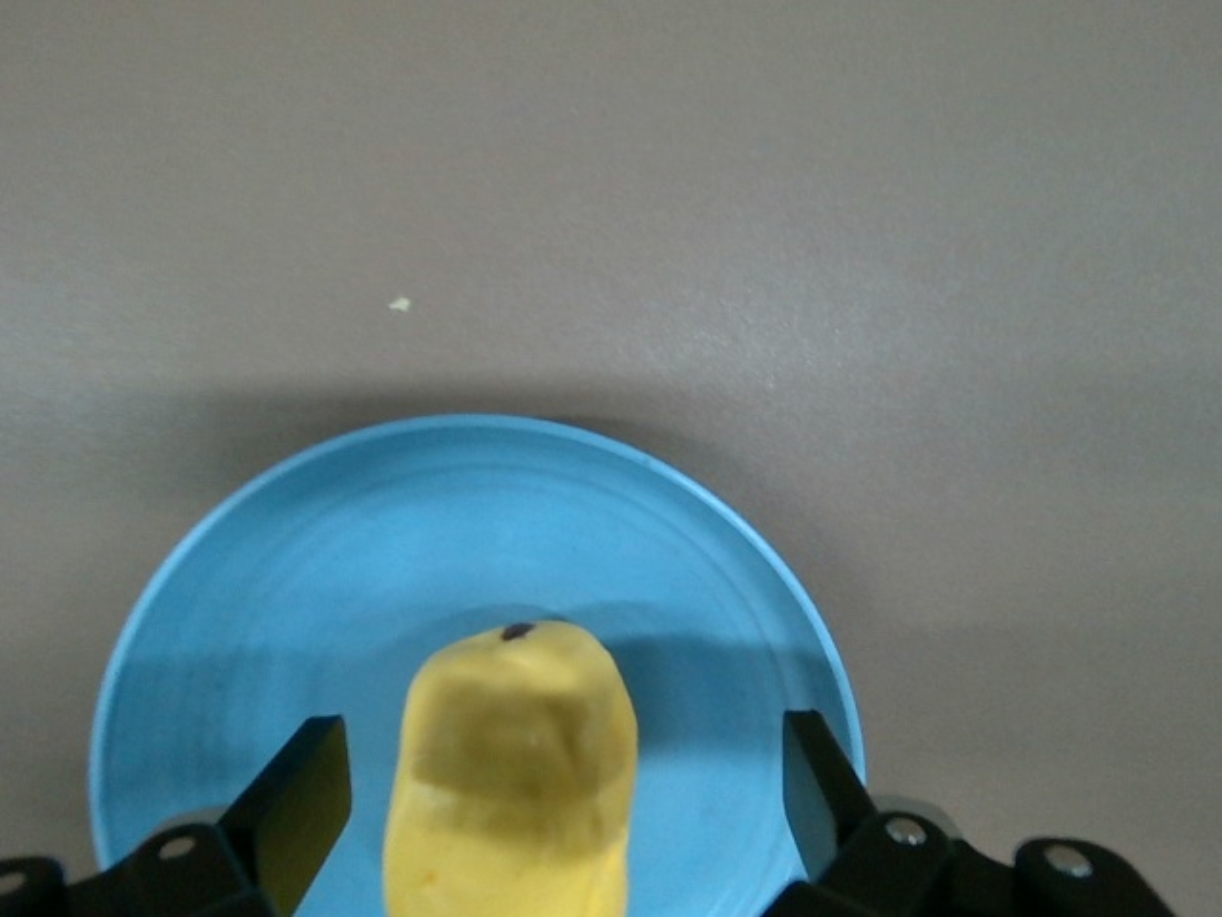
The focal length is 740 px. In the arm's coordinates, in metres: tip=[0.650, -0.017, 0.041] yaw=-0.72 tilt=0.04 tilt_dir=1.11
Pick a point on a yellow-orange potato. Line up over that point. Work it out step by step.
Yellow-orange potato: at (512, 774)
Going straight down, the gripper lands at: (567, 730)
Offset right in the picture ≈ -0.010 m
Offset up in the picture ≈ -0.008 m
Picture right, in the arm's axes = (cos(yaw), sin(yaw)) = (cos(-0.72), sin(-0.72)) = (0.752, -0.659)
Picture up, in the arm's axes = (-sin(yaw), cos(yaw)) = (0.659, 0.752)
Move = offset right × picture right + offset up × picture up = -0.010 × (0.752, -0.659) + (-0.008) × (0.659, 0.752) = (-0.013, 0.001) m
New position = tip + move = (0.650, -0.017) + (-0.013, 0.001) = (0.637, -0.016) m
Distance to move = √((-0.013)² + 0.001²) = 0.013 m
Lined up before the move (within 0.02 m)? 0.013 < 0.02, so yes
